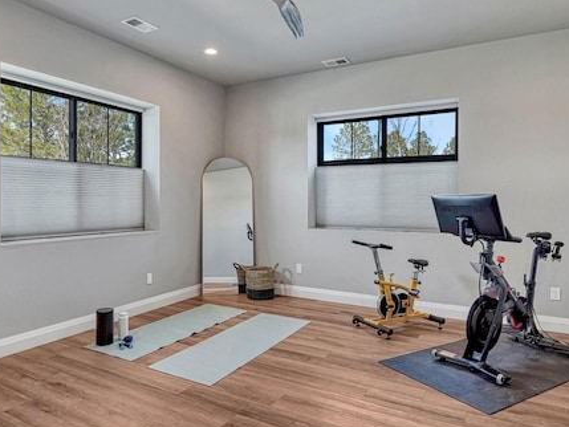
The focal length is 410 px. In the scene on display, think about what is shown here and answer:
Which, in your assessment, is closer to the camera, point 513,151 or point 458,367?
point 458,367

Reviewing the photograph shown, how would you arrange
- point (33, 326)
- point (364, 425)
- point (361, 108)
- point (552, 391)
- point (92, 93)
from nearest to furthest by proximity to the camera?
point (364, 425), point (552, 391), point (33, 326), point (92, 93), point (361, 108)

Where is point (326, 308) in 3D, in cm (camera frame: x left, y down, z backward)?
(-48, 112, -485)

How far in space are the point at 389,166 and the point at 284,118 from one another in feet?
4.93

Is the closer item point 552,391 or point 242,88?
point 552,391

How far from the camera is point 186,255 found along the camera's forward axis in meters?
5.16

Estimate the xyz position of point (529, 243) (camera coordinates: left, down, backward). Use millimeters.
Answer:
(-2426, 294, -4227)

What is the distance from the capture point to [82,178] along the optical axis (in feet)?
13.4

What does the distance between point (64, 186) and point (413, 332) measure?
3.72 meters

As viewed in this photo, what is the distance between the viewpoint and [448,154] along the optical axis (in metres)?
4.76

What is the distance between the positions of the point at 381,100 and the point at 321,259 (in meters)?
2.07

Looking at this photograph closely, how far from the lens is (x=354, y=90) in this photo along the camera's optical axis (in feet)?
16.5

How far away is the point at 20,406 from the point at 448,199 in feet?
10.6

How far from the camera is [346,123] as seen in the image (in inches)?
212

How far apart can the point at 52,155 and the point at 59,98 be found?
22.8 inches

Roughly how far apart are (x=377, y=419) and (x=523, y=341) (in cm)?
209

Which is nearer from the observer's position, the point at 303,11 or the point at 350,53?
the point at 303,11

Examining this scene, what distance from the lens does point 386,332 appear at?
3822 millimetres

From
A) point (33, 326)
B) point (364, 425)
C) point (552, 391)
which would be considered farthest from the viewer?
point (33, 326)

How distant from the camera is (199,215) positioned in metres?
5.41

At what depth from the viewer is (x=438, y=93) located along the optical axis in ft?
15.1

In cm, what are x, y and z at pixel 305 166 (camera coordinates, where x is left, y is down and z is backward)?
(-26, -61, -529)

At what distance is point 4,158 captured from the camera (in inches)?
132
